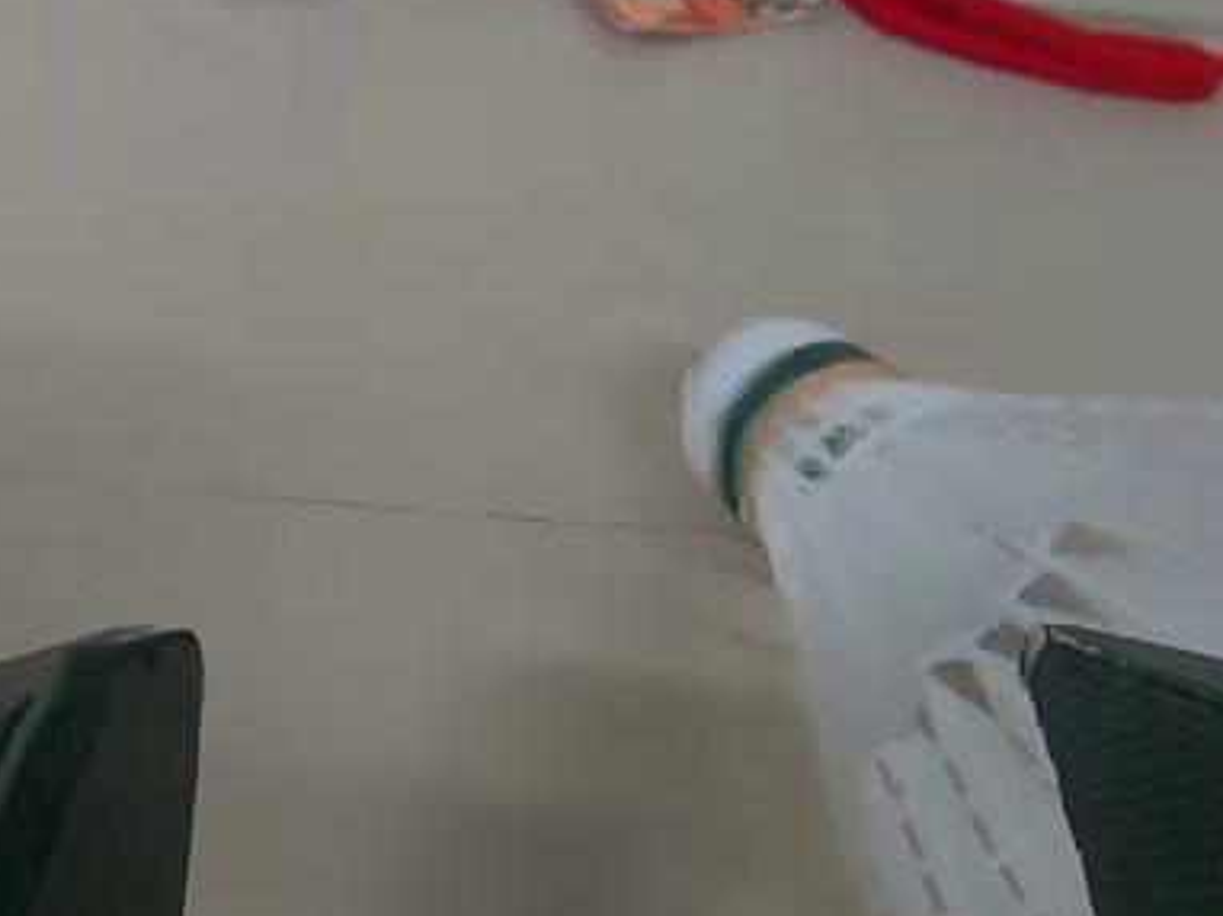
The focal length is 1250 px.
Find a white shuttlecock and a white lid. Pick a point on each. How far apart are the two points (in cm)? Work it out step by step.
White shuttlecock: at (930, 523), depth ≈ 13.2 cm
White lid: at (731, 363), depth ≈ 16.1 cm
Difference in the image plane ≈ 2.6 cm
Depth difference = 16.1 - 13.2 = 2.9 cm
Distance = √(difference in the image plane² + depth difference²) = √(2.6² + 2.9²) = 3.9 cm
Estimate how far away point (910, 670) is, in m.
0.122
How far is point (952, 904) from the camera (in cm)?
11.3
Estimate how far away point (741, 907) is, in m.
0.120
